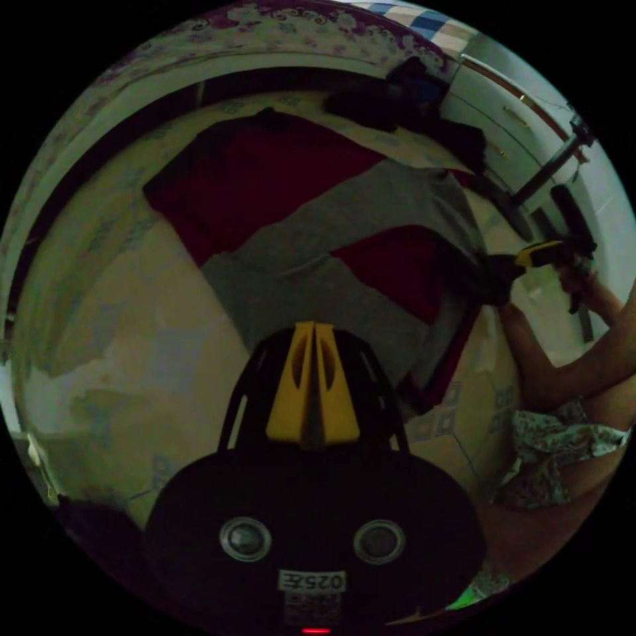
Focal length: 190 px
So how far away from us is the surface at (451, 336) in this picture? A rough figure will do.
Somewhere near 24 centimeters.
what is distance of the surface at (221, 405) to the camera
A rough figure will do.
Approximately 20 centimeters.
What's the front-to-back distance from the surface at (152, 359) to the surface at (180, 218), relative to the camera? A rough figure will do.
Depth difference is 5 centimeters.
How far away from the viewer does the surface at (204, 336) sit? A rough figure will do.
Approximately 22 centimeters.
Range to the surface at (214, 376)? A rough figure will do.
The depth is 21 centimeters.
